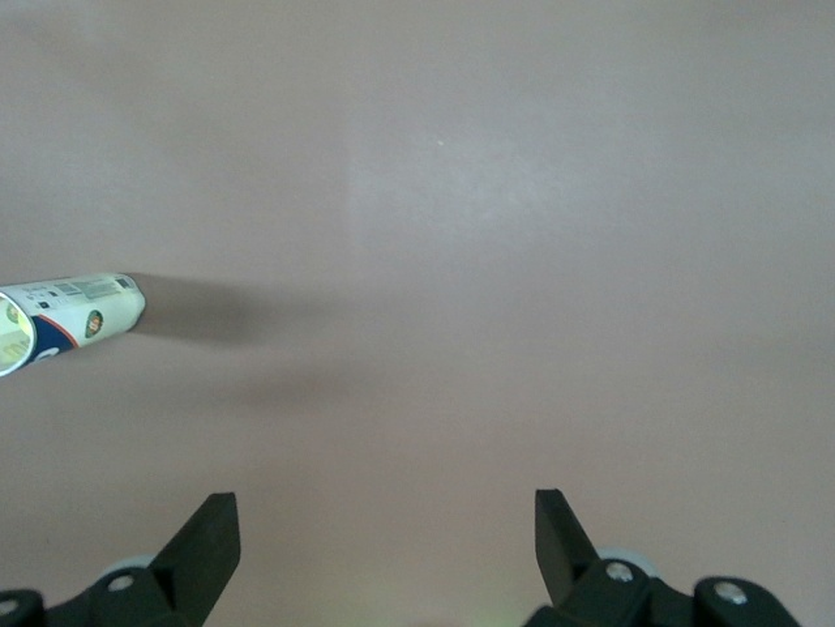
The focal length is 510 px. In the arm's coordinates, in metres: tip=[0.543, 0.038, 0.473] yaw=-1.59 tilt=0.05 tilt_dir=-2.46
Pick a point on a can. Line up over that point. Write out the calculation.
Can: at (54, 316)
Spot straight below the gripper: (396, 306)
Error right in the picture ≈ -0.296 m
Error up in the picture ≈ 0.020 m
Picture right, in the arm's axes = (cos(yaw), sin(yaw)) = (cos(-1.59), sin(-1.59)) = (-0.019, -1.000)
Picture up, in the arm's axes = (-sin(yaw), cos(yaw)) = (1.000, -0.019)
Move = error right × picture right + error up × picture up = -0.296 × (-0.019, -1.000) + 0.020 × (1.000, -0.019) = (0.026, 0.296) m
Target = tip + move = (0.543, 0.038) + (0.026, 0.296) = (0.569, 0.334) m
Distance to move = √(0.026² + 0.296²) = 0.297 m
Already lined up (within 0.02 m)? 0.297 ≥ 0.02, so no
